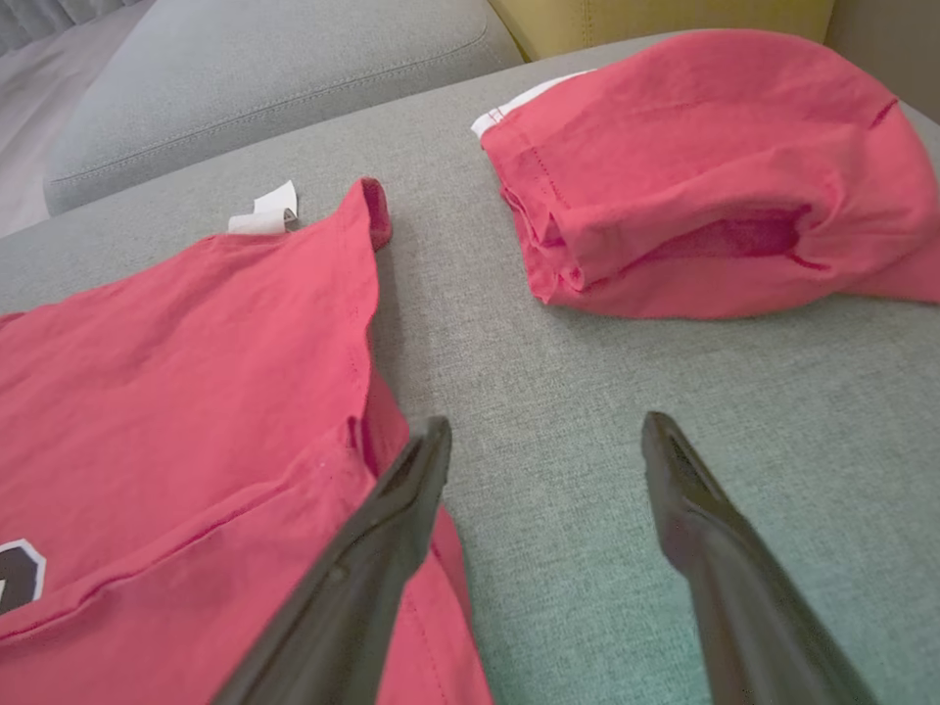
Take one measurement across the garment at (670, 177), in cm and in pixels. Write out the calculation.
True span: about 16.5 cm
Edge pixels: (502, 189), (929, 159)
Apparent span = sqrt((929 - 502)^2 + (189 - 159)^2) = 428 px
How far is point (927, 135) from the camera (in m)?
0.25
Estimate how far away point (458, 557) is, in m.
0.15
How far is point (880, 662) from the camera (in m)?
0.12
